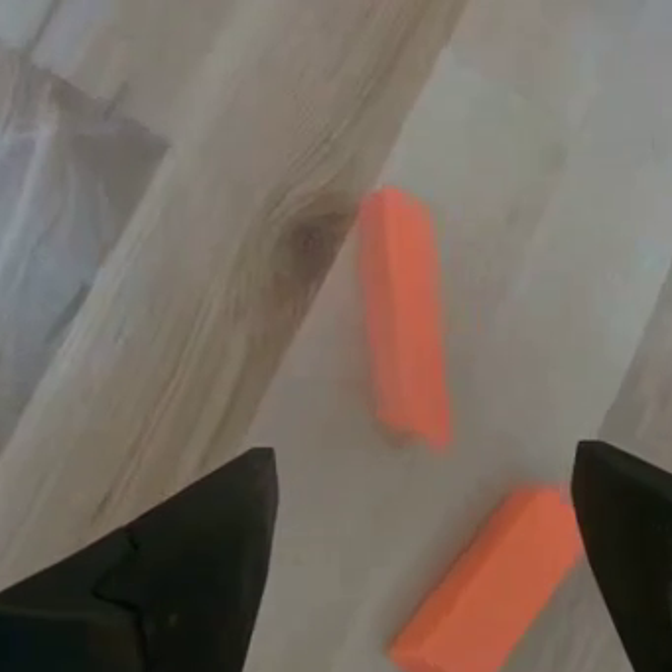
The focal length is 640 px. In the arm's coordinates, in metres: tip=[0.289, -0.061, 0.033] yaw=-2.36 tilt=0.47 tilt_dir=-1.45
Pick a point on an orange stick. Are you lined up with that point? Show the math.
Orange stick: pixel (452, 649)
Where the gripper would land: (358, 444)
Error right in the image ≈ 0.021 m
Error up in the image ≈ -0.049 m
Image right, in the arm's axes = (cos(yaw), sin(yaw)) = (cos(-2.36), sin(-2.36)) = (-0.710, -0.704)
Image up, in the arm's axes = (-sin(yaw), cos(yaw)) = (0.704, -0.710)
Move = error right × image right + error up × image up = 0.021 × (-0.710, -0.704) + (-0.049) × (0.704, -0.710) = (-0.049, 0.020) m
Goal = tip + move = (0.289, -0.061) + (-0.049, 0.020) = (0.240, -0.041) m
Distance to move = √((-0.049)² + 0.020²) = 0.053 m
Lined up (within 0.02 m)? 0.053 ≥ 0.02, so no
